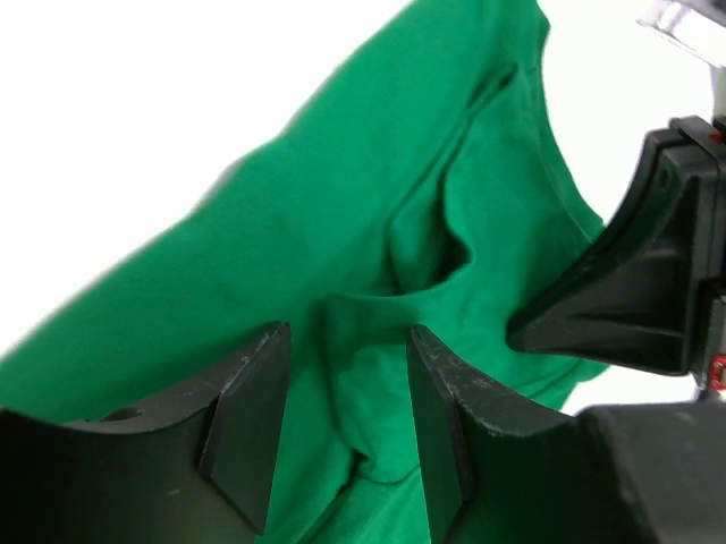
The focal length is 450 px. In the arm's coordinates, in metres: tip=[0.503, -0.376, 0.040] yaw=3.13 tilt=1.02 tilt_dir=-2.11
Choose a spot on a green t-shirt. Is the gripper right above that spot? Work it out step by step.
Green t-shirt: at (374, 340)
Going straight down, the gripper lands at: (333, 323)
Gap right in the image: about 0.015 m
Gap up in the image: about -0.008 m
Image right, in the arm's axes = (cos(yaw), sin(yaw)) = (cos(3.13), sin(3.13)) = (-1.000, 0.012)
Image up, in the arm's axes = (-sin(yaw), cos(yaw)) = (-0.012, -1.000)
Move = gap right * image right + gap up * image up = 0.015 * (-1.000, 0.012) + (-0.008) * (-0.012, -1.000) = (-0.015, 0.008) m
Target = tip + move = (0.503, -0.376) + (-0.015, 0.008) = (0.488, -0.368) m
Length of the move = sqrt((-0.015)^2 + 0.008^2) = 0.017 m
Lined up (within 0.02 m)? 0.017 < 0.02, so yes
